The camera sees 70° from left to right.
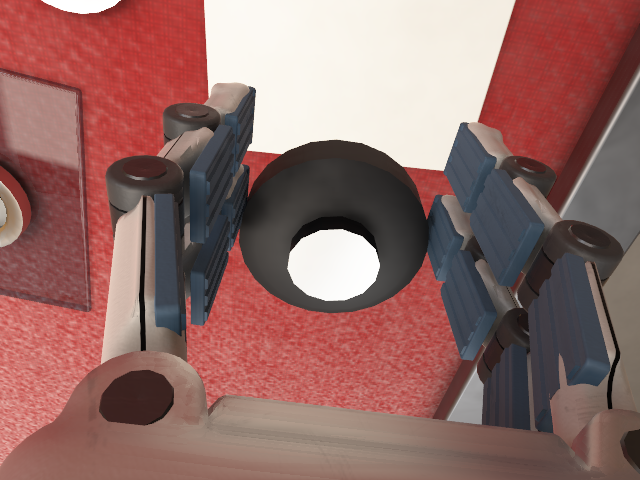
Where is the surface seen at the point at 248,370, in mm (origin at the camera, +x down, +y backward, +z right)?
(164, -572, -90)

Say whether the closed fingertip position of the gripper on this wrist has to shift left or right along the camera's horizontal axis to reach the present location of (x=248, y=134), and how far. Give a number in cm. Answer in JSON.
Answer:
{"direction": "left", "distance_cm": 3.2}

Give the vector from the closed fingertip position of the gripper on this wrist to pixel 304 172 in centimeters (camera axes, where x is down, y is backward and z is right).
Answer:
(-0.7, -0.1, -1.4)

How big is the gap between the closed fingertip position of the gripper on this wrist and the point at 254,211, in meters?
0.03

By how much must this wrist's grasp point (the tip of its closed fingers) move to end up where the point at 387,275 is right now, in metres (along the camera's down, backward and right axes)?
(0.029, -0.021, 0.016)

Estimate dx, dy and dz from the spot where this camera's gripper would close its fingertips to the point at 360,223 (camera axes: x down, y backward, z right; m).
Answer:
(0.010, -0.008, 0.005)

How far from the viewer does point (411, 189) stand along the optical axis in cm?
15.5

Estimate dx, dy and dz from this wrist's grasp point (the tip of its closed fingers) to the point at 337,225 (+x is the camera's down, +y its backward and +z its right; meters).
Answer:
(0.011, -0.002, -0.003)

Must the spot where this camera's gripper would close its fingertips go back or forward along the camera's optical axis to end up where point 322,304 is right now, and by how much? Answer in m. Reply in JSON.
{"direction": "forward", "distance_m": 0.031}

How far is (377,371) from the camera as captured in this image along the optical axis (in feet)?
1.85

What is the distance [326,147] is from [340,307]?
0.06 meters

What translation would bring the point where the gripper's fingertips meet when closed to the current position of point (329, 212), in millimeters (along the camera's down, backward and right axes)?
(6, -6, -6)

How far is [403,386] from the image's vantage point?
1.902ft

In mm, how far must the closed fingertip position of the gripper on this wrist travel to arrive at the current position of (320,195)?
9

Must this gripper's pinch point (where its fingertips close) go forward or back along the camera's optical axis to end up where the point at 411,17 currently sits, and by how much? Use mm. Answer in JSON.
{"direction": "forward", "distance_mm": 178}

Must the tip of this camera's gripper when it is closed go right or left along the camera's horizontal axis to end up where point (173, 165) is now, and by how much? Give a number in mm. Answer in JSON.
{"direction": "left", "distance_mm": 40}

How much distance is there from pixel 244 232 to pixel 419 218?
62mm

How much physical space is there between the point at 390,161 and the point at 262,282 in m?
0.07

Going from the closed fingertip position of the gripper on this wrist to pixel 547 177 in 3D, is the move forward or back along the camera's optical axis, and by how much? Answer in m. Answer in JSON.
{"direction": "back", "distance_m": 0.026}

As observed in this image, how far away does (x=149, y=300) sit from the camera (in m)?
0.07
